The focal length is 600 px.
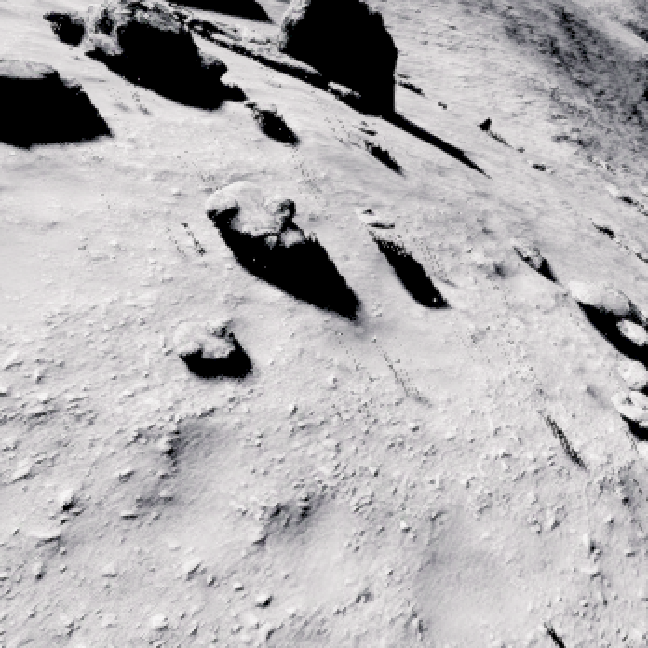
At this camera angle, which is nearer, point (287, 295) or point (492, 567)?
point (492, 567)

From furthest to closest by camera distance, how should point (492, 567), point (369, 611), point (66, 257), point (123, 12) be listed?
point (123, 12) > point (66, 257) > point (492, 567) > point (369, 611)

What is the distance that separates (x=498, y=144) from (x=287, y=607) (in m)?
21.4

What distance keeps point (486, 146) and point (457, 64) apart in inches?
746

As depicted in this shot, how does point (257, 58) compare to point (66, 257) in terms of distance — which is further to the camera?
point (257, 58)

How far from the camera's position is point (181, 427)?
16.7 feet

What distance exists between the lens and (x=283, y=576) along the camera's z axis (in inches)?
177

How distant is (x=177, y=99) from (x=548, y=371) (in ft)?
22.5

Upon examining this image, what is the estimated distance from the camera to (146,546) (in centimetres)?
442

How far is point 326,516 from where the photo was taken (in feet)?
15.9

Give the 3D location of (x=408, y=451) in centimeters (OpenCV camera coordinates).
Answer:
(79, 113, 539)

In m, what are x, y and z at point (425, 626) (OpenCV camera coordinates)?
(0.78, 2.20, 4.47)

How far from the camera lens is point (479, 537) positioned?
4.99 meters

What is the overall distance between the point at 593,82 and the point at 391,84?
52.1 m

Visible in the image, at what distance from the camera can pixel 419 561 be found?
4766 mm

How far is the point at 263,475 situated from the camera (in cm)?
496

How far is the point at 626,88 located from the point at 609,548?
73.1m

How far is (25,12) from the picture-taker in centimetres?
1114

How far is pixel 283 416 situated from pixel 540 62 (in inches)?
2153

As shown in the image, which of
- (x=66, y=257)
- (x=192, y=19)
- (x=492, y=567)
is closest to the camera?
(x=492, y=567)

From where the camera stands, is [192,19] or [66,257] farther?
[192,19]

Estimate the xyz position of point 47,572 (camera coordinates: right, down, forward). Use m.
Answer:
(-1.67, 1.53, 4.20)

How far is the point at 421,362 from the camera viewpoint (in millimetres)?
6463
